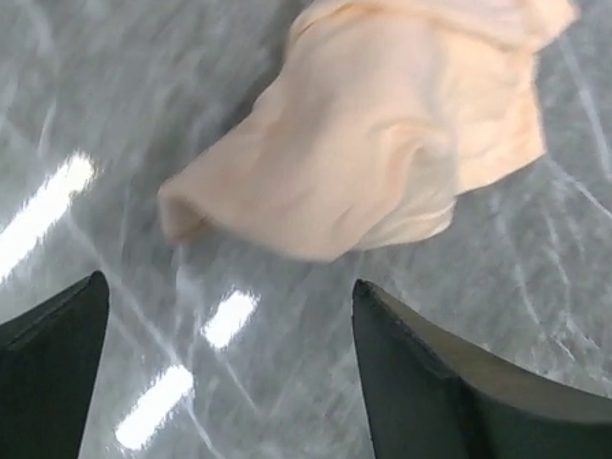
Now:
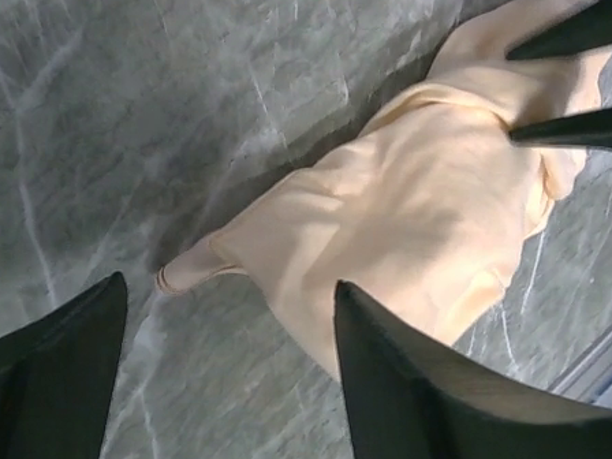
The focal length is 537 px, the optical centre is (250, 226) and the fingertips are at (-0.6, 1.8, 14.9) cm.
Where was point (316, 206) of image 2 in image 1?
[244, 141]
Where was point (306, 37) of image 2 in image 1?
[210, 34]
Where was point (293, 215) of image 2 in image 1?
[224, 153]
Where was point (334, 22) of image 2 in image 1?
[227, 14]
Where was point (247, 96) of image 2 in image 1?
[184, 90]
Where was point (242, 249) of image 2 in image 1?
[189, 186]
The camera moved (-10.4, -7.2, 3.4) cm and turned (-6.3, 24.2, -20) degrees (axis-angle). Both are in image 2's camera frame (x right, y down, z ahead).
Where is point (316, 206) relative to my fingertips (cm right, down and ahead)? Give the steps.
In image 1: (244, 141)
Lens distortion: small
With the camera's turn undone = (244, 141) rotated by (6.3, -24.2, 20) degrees = (49, 30)
Shift in x = 49 − 316 = -267 px
Pixels from centre = 49 − 250 = -201 px
Depth = (focal length × move right − pixels from centre × move ahead) ÷ shift = (537 × (-10.4) − (-201) × 3.4) ÷ (-267) = (-5584.8 − (-683.4)) ÷ (-267) = -4901.4 ÷ (-267) = 18.4 cm
Right of the camera = (x − centre x) × depth ÷ focal length = (316 − 250) × 18.4 ÷ 537 = 2.3 cm
Down from the camera = (y − centre y) × depth ÷ focal length = (206 − 226) × 18.4 ÷ 537 = -0.7 cm
Offset = (right, down, depth) − fingertips = (2.3, -0.7, 18.4) − (-0.6, 1.8, 14.9) = (2.9, -2.5, 3.5) cm
Between the fingers? no
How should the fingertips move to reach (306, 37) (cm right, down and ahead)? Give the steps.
In image 1: (210, 34)
Lens distortion: small
With the camera's turn undone = (210, 34) rotated by (6.3, -24.2, 20) degrees = (52, -105)
Shift in x = 52 − 306 = -254 px
Pixels from centre = 52 − 250 = -198 px
Depth = (focal length × move right − pixels from centre × move ahead) ÷ shift = (537 × (-10.4) − (-198) × 3.4) ÷ (-254) = (-5584.8 − (-673.2)) ÷ (-254) = -4911.6 ÷ (-254) = 19.3 cm
Right of the camera = (x − centre x) × depth ÷ focal length = (306 − 250) × 19.3 ÷ 537 = 2.0 cm
Down from the camera = (y − centre y) × depth ÷ focal length = (37 − 226) × 19.3 ÷ 537 = -6.8 cm
Offset = (right, down, depth) − fingertips = (2.0, -6.8, 19.3) − (-0.6, 1.8, 14.9) = (2.6, -8.6, 4.4) cm
Between the fingers? no
